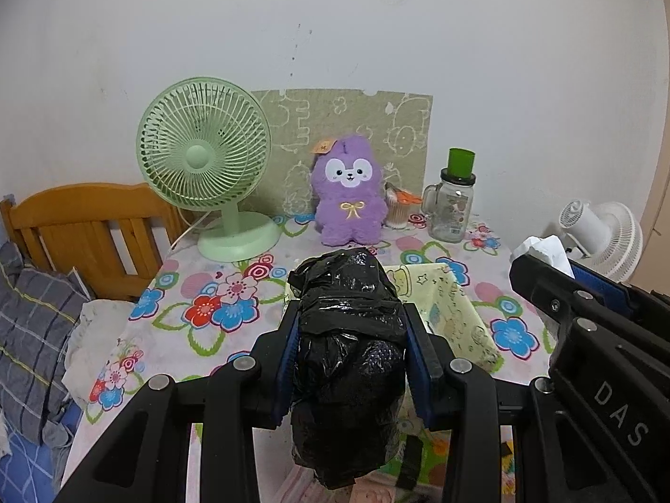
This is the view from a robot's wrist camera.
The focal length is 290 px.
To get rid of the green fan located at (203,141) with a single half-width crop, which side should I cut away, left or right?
left
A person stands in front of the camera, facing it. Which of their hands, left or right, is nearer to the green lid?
left
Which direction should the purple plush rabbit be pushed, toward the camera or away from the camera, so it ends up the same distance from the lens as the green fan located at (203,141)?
toward the camera
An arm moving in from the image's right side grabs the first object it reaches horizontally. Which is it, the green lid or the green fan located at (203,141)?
the green lid
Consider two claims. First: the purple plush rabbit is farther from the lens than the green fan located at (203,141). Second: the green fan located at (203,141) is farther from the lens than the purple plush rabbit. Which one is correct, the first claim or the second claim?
the first claim
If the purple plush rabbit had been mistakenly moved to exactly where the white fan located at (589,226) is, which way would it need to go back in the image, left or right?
left
